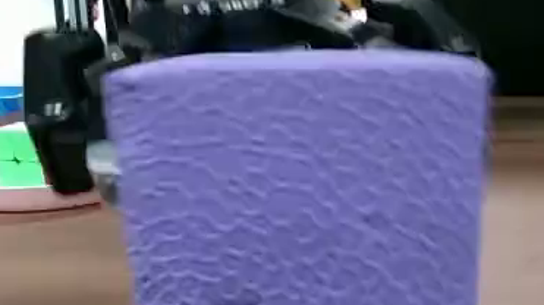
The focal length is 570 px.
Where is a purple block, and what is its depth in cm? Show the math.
Position in the image: (302, 186)
Edge pixels: (126, 230), (479, 225)
Span in pixels = sqrt((479 - 126)**2 + (230 - 225)**2) = 353 px
Real span ~ 5.8 cm
Depth = focal length * real span / span in pixels = 570 * 5.8 / 353 = 9.4 cm
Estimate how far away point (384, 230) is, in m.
0.09
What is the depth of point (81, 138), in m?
0.19
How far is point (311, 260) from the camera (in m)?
0.09
